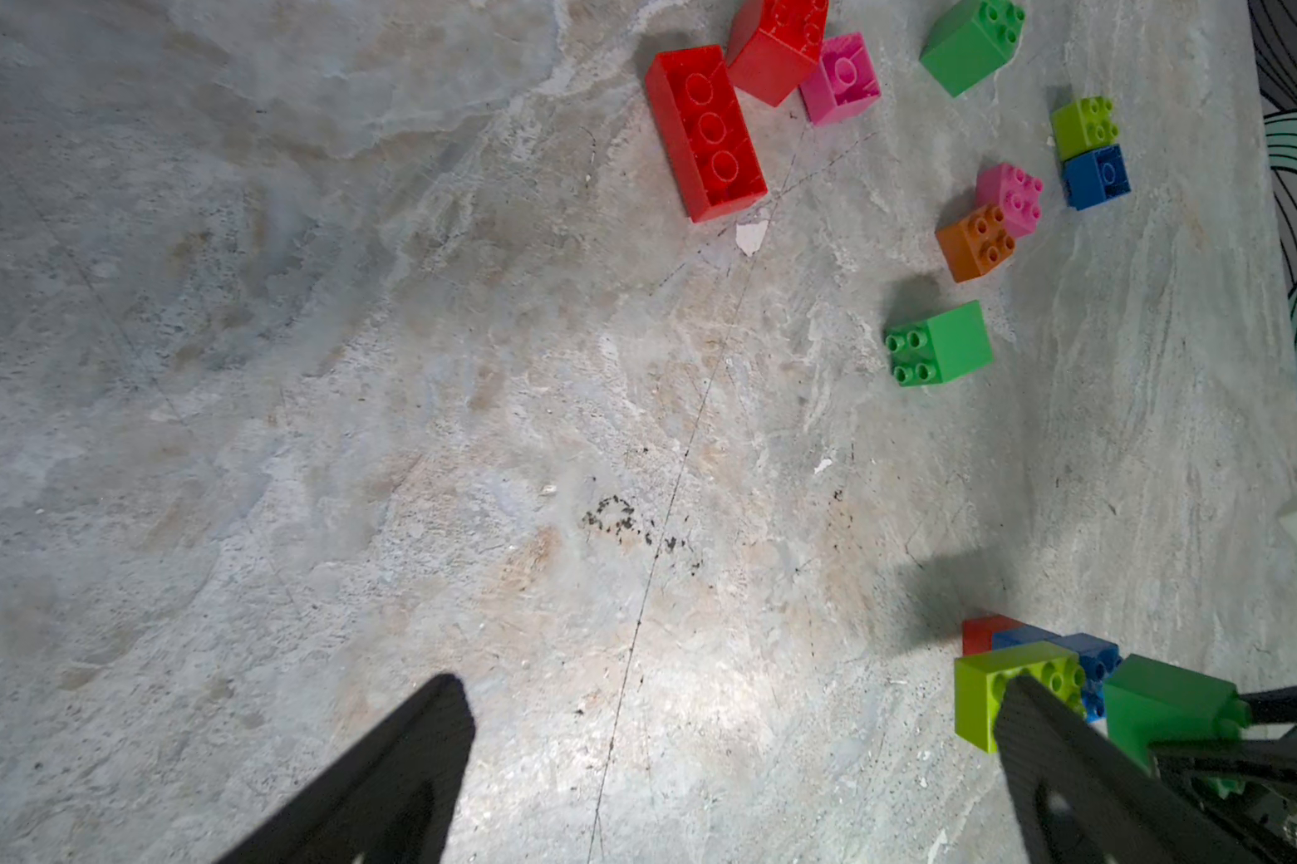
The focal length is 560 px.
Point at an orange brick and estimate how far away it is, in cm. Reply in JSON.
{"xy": [978, 246], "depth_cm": 32.2}
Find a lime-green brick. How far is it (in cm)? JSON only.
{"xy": [1083, 121], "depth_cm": 37.4}
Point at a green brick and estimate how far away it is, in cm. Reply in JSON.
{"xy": [972, 41], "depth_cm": 31.4}
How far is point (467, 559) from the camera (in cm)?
20.9
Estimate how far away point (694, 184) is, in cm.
24.7
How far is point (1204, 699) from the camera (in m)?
0.224
